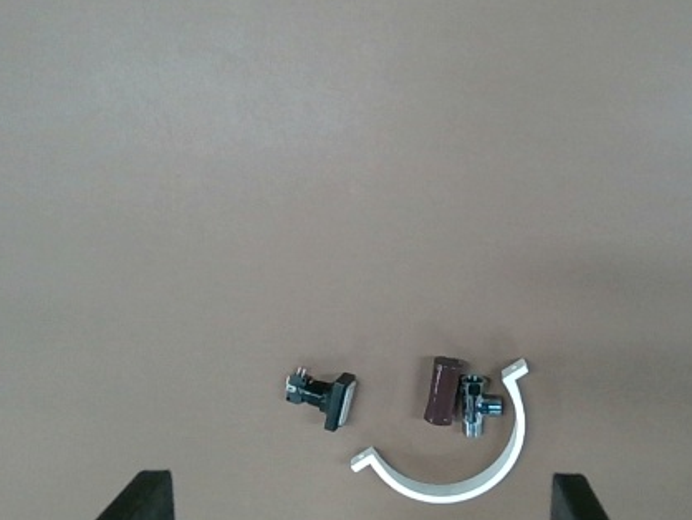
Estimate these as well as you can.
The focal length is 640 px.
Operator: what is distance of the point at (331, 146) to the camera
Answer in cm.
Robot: I'd estimate 60.9 cm.
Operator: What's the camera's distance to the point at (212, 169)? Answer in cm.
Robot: 62.6 cm or so.
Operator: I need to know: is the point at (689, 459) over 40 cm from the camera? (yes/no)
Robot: Yes.
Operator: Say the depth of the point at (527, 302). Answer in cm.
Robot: 60.8 cm or so.
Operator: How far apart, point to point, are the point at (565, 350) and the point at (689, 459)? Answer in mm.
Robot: Best guess: 171 mm.
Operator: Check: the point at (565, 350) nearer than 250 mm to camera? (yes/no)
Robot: No.
